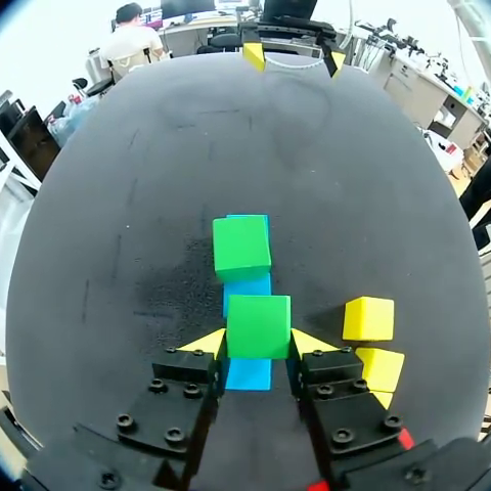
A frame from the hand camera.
Give your best guess for how wide the green cube at (260, 325) is. It's about 31 mm across.
how far away is the green cube at (260, 325) from the camera in this shot About 98 mm from the camera.
